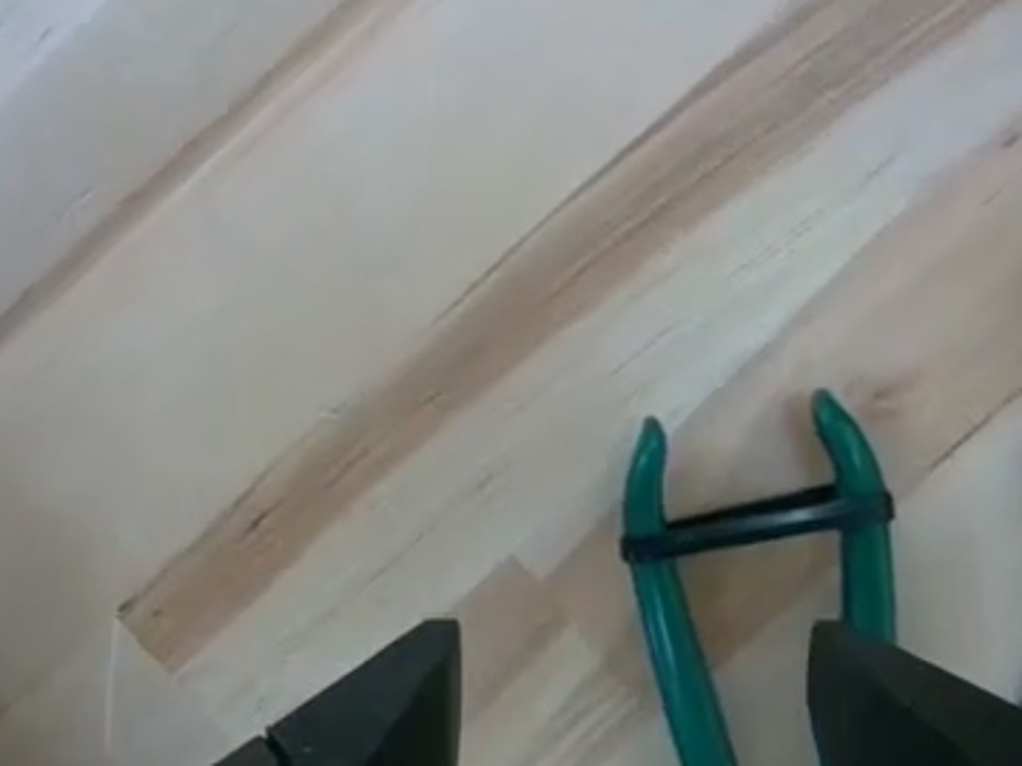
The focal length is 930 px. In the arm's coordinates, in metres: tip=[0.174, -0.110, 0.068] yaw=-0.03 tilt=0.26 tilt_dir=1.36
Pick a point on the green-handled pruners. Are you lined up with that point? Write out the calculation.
Green-handled pruners: at (684, 690)
Going straight down, the gripper lands at: (591, 562)
Error right in the image ≈ 0.017 m
Error up in the image ≈ -0.022 m
Image right, in the arm's axes = (cos(yaw), sin(yaw)) = (cos(-0.03), sin(-0.03)) = (1.000, -0.030)
Image up, in the arm's axes = (-sin(yaw), cos(yaw)) = (0.030, 1.000)
Move = error right · image right + error up · image up = 0.017 · (1.000, -0.030) + (-0.022) · (0.030, 1.000) = (0.016, -0.023) m
Goal = tip + move = (0.174, -0.110) + (0.016, -0.023) = (0.190, -0.133) m
Distance to move = √(0.016² + (-0.023)²) = 0.028 m
Lined up (within 0.02 m)? 0.028 ≥ 0.02, so no
